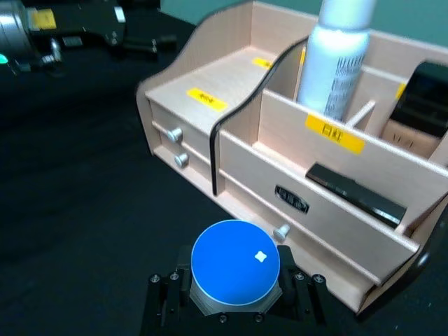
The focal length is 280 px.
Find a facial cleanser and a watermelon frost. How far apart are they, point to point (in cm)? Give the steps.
Facial cleanser: at (339, 63), depth ≈ 19.8 cm
Watermelon frost: at (234, 261), depth ≈ 14.5 cm
Difference across the image ≈ 14.7 cm
Depth difference = 19.8 − 14.5 = 5.3 cm
Straight-line distance = √(difference across the image² + depth difference²) = √(14.7² + 5.3²) = 15.6 cm
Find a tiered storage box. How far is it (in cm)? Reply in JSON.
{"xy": [211, 80], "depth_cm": 30.8}
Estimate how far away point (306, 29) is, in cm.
30.5
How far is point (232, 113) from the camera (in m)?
0.238
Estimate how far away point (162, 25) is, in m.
0.677
